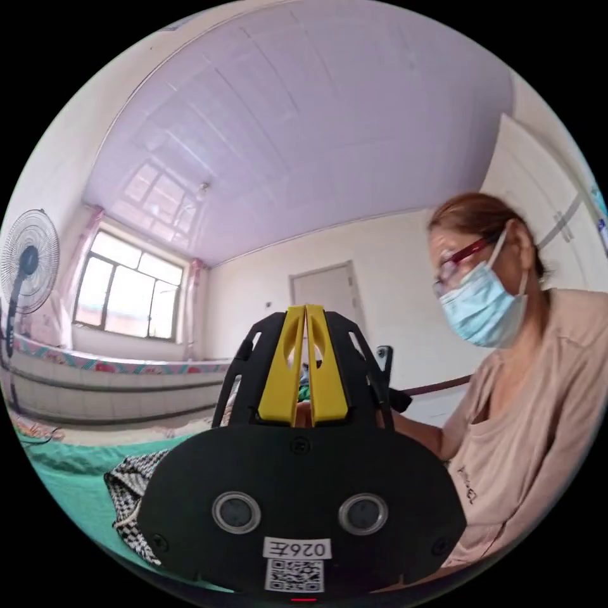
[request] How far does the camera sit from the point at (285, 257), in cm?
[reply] approx. 377 cm
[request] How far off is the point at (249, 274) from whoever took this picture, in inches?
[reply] approx. 157 in
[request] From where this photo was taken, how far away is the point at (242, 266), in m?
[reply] approx. 4.10 m
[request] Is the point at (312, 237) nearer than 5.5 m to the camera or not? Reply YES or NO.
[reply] YES
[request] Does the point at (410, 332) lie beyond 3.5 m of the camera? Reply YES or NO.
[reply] NO
